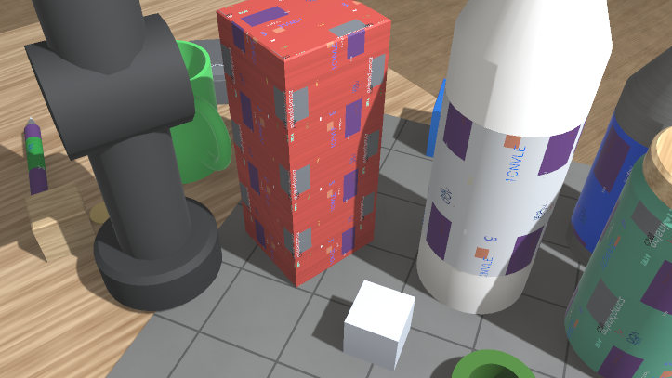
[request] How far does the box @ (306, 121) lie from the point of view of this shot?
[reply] Looks like 31.8 cm.
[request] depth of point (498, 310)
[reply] Its depth is about 39.5 cm.
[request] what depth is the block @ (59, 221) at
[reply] 40.7 cm from the camera.
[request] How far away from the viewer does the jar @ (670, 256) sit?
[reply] I'd estimate 28.1 cm.
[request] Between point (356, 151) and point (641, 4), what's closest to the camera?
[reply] Point (356, 151) is closer.
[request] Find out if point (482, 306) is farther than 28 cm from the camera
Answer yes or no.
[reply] Yes.
